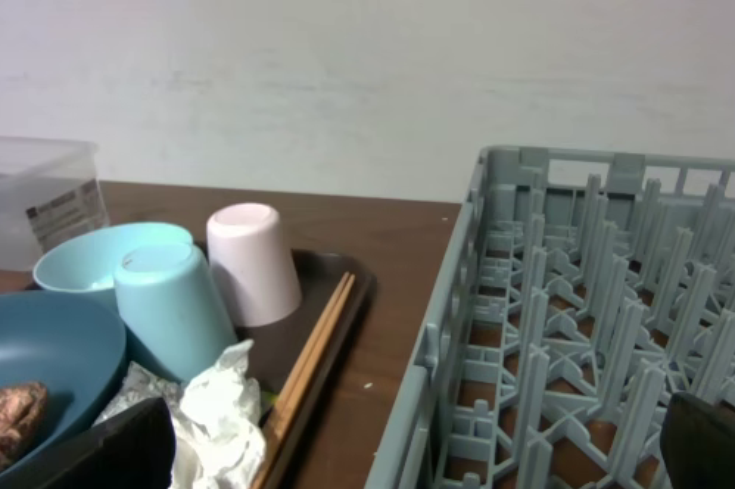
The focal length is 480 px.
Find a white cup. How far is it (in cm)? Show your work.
Pixel: (249, 249)
Edge pixels: (236, 206), (267, 322)
Span in the image = sqrt((267 - 236)^2 + (322 - 206)^2) = 120 px
Real span: about 9.7 cm
Distance from the camera = focal length * real span / span in the image = 480 * 9.7 / 120 = 38.8 cm
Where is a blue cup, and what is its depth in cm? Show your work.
Pixel: (174, 314)
Edge pixels: (128, 327), (217, 292)
Span in the image = sqrt((217 - 128)^2 + (327 - 292)^2) = 96 px
Real span: about 6.0 cm
Distance from the camera = focal length * real span / span in the image = 480 * 6.0 / 96 = 30.0 cm
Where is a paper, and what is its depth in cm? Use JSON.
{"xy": [215, 405], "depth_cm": 27.5}
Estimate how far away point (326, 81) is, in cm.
57.4
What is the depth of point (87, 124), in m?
0.65
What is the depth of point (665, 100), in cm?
52.5
